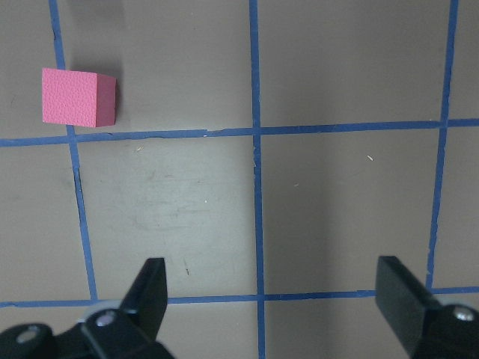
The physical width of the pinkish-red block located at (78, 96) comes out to 0.082 m.
